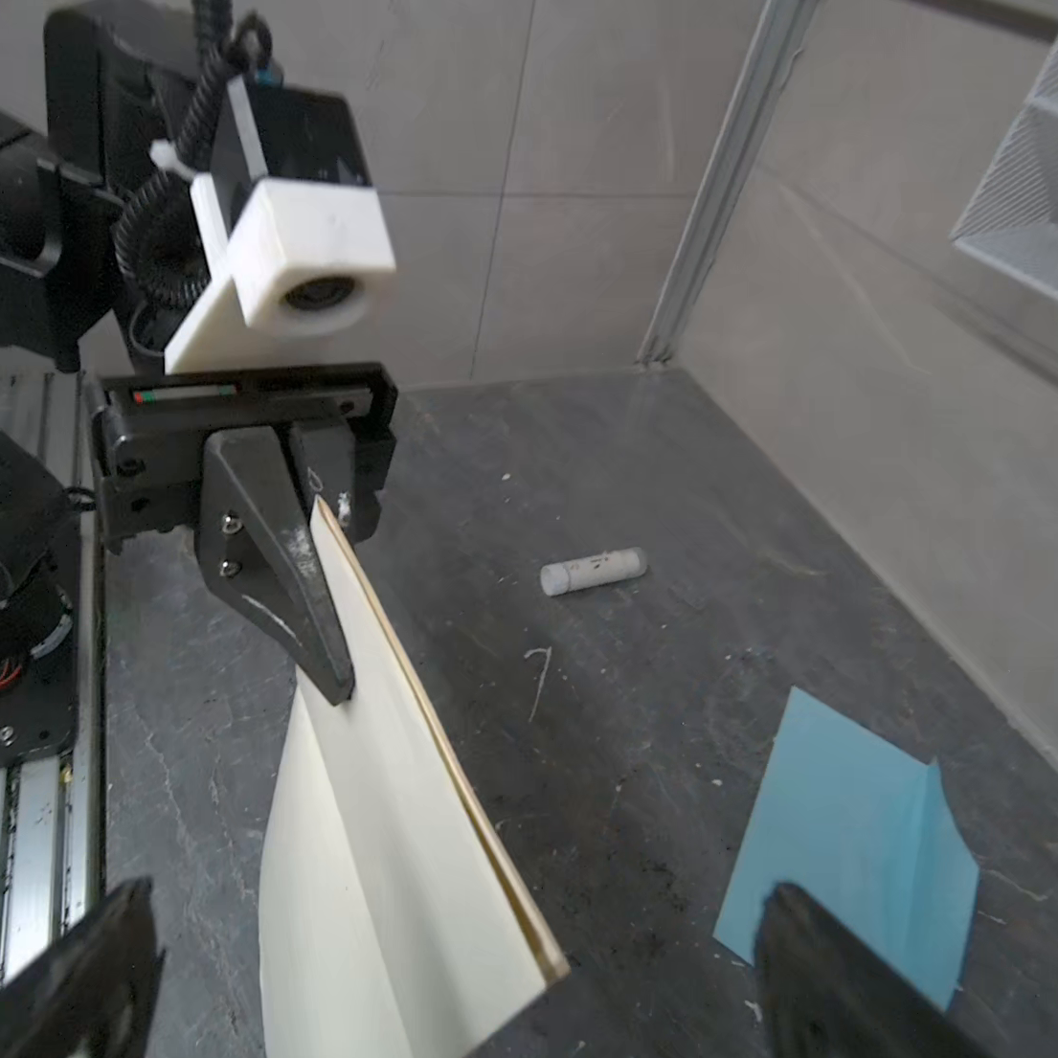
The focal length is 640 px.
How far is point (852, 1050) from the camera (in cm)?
7.1
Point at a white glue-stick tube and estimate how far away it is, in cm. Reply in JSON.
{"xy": [608, 568], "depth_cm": 57.5}
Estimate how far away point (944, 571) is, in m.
0.62
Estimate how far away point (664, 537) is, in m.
0.64
